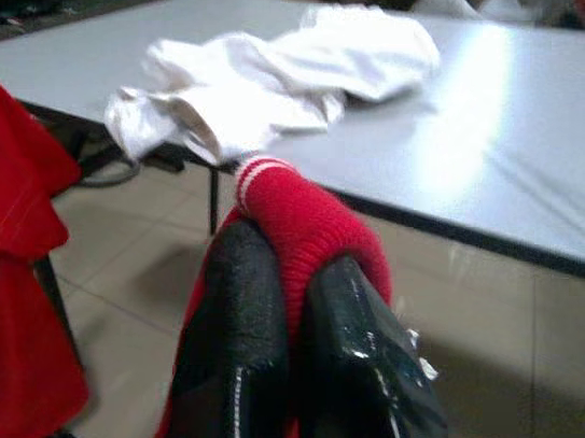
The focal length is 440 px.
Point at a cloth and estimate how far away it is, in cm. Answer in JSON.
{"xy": [233, 92], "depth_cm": 37.5}
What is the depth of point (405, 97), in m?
0.44
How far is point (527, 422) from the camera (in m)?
0.88
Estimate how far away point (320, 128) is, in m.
0.37
